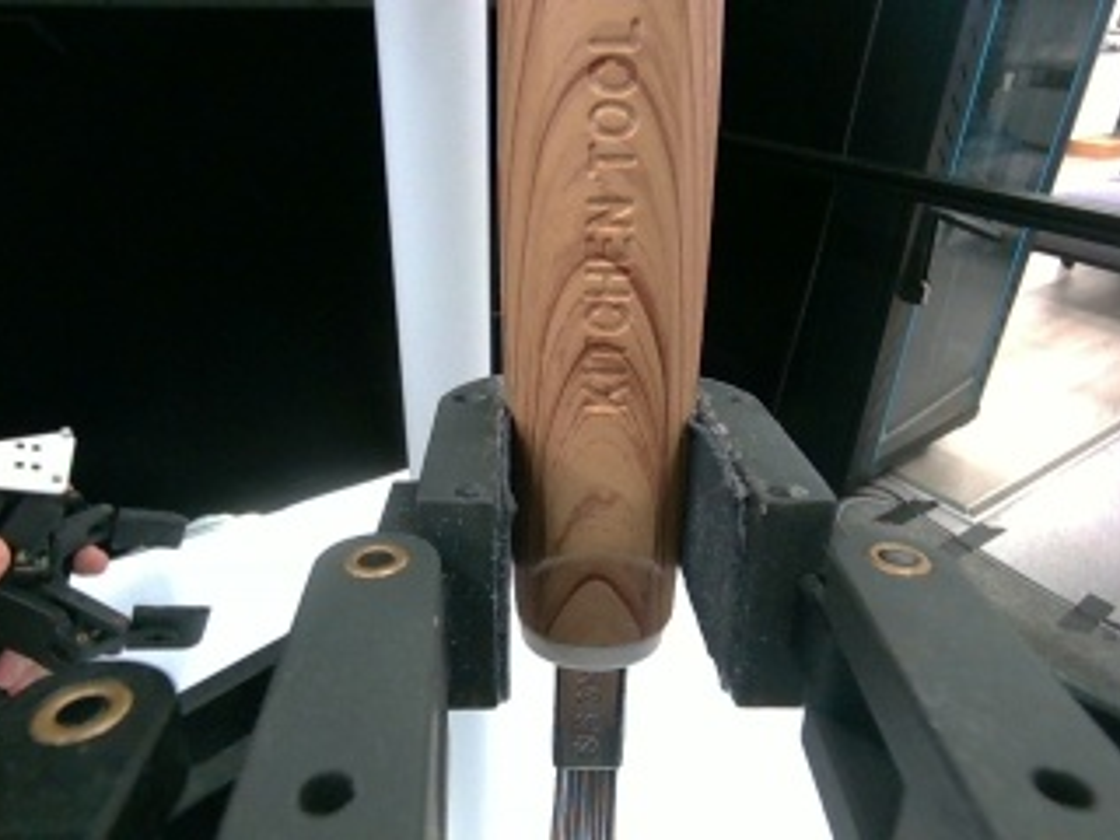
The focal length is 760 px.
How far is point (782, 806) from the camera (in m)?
0.384
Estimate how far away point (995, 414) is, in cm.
222.4
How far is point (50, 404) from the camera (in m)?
1.071
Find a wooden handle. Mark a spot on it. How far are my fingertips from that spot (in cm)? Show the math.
Where the fingertips would meet: pixel (608, 463), depth ≈ 11.2 cm
Wooden handle: pixel (607, 61), depth ≈ 8.0 cm
Ahead = object depth - fingertip depth = 8.0 - 11.2 = -3.2 cm
Right of the fingertips ≈ -0.3 cm
Down from the fingertips ≈ -4.4 cm
Total distance = √(ahead² + right² + down²) = √((-3.2)² + (-0.3)² + (-4.4)²) = 5.4 cm
